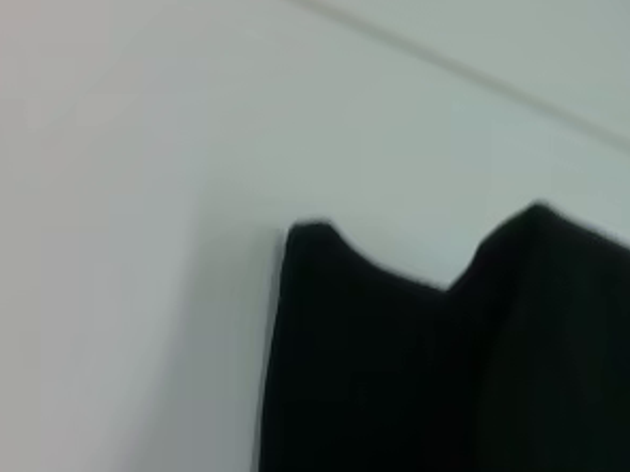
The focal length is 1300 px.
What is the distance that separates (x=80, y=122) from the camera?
0.326m

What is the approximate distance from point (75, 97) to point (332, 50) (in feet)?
0.314

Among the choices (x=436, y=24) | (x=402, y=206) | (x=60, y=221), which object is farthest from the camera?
(x=436, y=24)

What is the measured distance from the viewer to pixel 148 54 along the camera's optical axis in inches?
14.03

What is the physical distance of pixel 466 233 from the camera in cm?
37.0

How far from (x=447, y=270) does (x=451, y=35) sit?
0.115 m

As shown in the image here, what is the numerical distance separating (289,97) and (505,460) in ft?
0.410

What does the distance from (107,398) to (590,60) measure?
10.56 inches

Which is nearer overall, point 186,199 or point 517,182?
point 186,199

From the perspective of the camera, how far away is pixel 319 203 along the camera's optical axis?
1.143ft

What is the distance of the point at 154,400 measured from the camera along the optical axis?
0.918ft

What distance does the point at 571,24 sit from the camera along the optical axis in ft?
1.607

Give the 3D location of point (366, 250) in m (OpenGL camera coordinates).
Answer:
(0.013, -0.004, -0.344)

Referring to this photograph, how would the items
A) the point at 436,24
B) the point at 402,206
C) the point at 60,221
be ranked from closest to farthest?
the point at 60,221
the point at 402,206
the point at 436,24

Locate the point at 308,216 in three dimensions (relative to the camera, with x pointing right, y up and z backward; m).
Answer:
(-0.002, 0.005, -0.343)

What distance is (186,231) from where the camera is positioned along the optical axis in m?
0.318

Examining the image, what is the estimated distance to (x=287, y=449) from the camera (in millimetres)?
290

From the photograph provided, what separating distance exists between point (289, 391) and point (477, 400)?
0.052 metres

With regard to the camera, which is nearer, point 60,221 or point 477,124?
point 60,221

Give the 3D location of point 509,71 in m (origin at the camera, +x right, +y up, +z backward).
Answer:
(0.066, 0.056, -0.443)

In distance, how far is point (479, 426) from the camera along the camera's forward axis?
1.035ft

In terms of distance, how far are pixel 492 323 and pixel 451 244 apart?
0.096 ft

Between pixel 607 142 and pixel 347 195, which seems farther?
pixel 607 142
